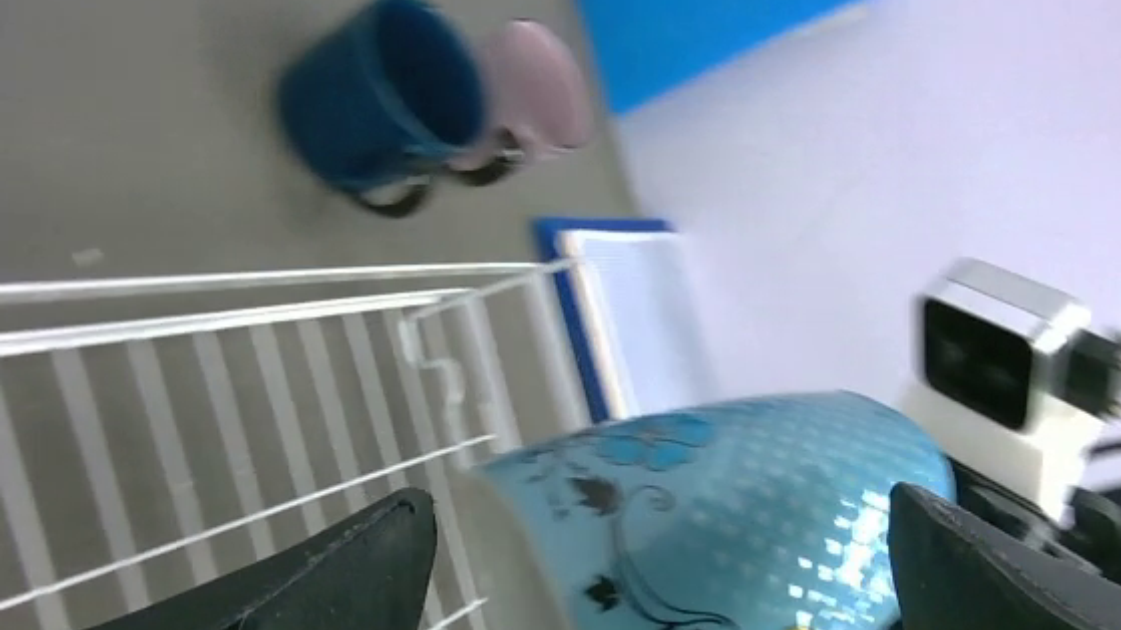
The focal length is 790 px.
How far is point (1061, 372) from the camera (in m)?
0.225
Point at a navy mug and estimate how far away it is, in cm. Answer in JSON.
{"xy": [382, 101], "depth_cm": 39.7}
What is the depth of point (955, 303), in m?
0.233
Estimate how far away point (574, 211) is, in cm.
68.3
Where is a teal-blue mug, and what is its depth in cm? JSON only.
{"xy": [688, 570], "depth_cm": 14.8}
